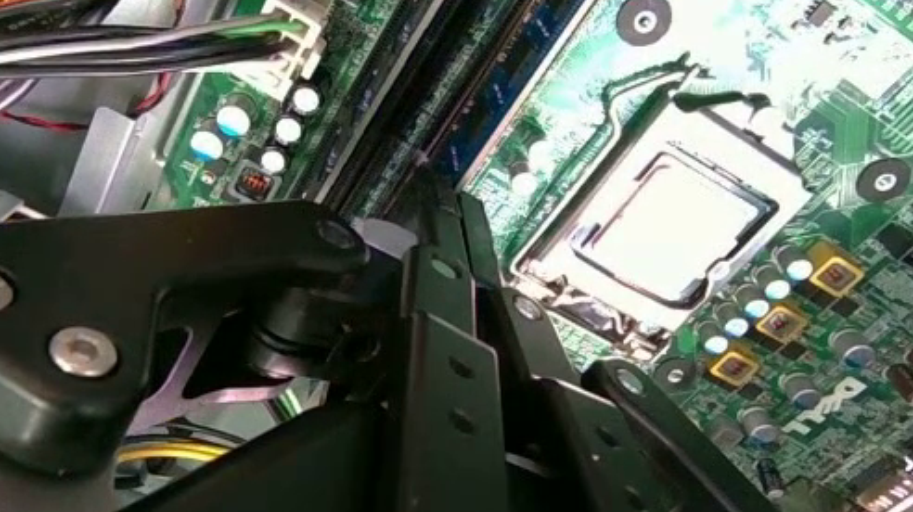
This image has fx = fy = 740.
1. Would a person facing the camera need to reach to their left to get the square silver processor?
Yes
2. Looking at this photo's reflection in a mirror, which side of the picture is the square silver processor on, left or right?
Left
